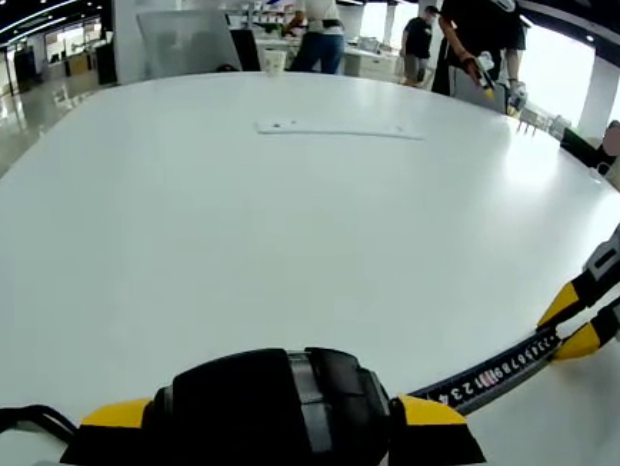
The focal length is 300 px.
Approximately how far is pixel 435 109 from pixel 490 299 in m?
0.76

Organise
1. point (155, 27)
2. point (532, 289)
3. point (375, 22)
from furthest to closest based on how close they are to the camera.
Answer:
point (375, 22) → point (155, 27) → point (532, 289)

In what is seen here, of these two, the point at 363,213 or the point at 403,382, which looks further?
the point at 363,213

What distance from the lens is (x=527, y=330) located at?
202 millimetres

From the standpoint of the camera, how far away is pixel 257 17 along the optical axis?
438.3 centimetres

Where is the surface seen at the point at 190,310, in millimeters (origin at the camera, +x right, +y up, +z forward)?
(-78, -51, 183)

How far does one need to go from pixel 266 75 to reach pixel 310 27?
2.01m

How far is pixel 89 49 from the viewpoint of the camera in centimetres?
340.0

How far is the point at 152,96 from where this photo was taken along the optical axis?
2.021 ft

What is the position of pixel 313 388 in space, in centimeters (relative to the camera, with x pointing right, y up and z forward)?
(0.2, -4.2, 7.5)

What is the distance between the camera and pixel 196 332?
0.561 ft

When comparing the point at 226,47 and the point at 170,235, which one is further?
the point at 226,47

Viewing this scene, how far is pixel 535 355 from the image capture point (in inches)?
6.93

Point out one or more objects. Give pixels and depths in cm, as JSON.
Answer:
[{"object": "black tape measure case", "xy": [269, 428], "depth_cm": 6.4}]

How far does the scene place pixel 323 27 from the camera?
2257 mm

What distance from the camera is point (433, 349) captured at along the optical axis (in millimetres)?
182

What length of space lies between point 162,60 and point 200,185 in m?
0.86

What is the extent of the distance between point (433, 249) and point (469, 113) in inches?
36.26
